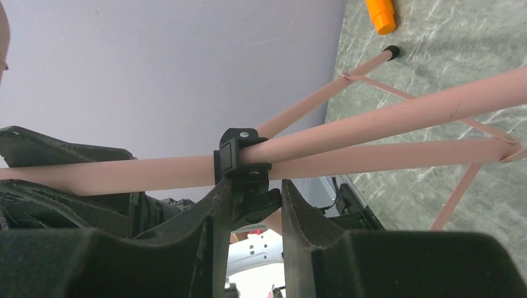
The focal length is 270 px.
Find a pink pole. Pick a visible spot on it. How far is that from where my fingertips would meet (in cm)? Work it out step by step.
Where the fingertips would meet: at (257, 181), depth ≈ 14.9 cm
Pink pole: at (487, 95), depth ≈ 10.5 cm
Ahead = object depth - fingertip depth = 10.5 - 14.9 = -4.4 cm
Right of the fingertips ≈ 9.2 cm
Down from the fingertips ≈ -3.9 cm
Straight-line distance = √(ahead² + right² + down²) = √((-4.4)² + 9.2² + (-3.9)²) = 10.9 cm
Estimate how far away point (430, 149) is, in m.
0.18
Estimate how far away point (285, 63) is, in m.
0.59
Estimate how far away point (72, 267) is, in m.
0.03
